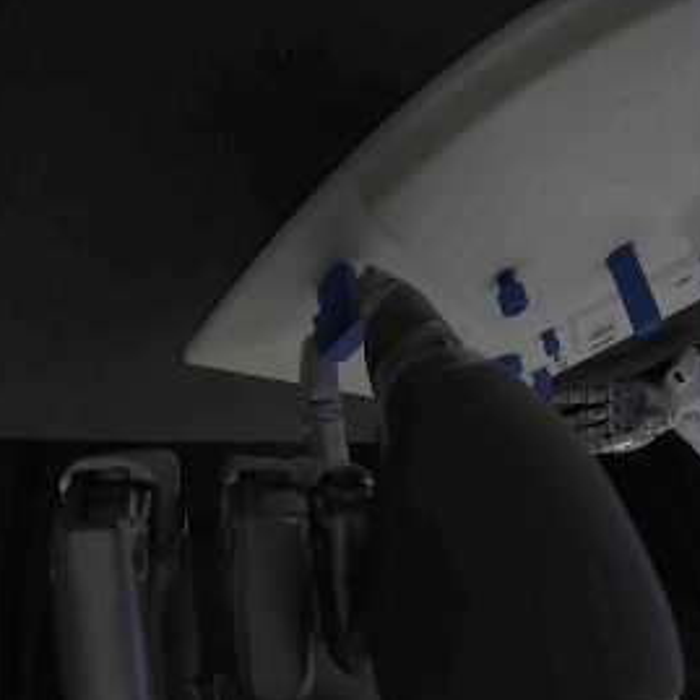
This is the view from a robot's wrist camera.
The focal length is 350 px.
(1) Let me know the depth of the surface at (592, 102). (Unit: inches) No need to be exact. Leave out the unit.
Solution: 3
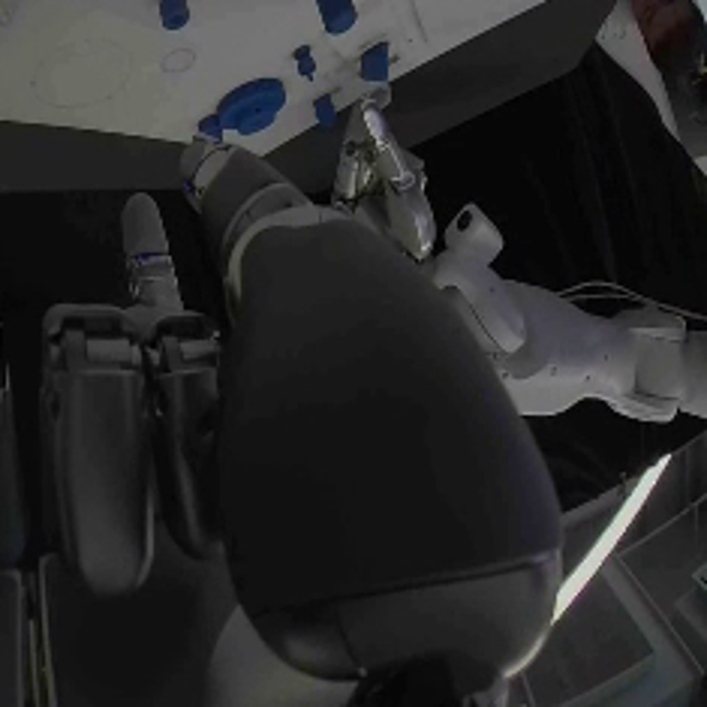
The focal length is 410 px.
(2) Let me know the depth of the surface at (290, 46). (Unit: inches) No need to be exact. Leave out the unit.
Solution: 10
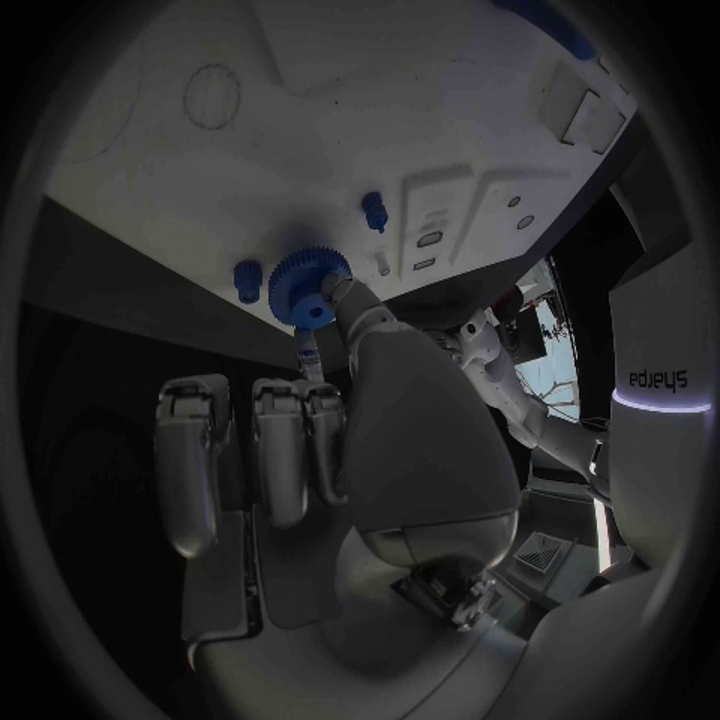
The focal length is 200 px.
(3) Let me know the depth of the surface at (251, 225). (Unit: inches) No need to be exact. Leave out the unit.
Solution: 4
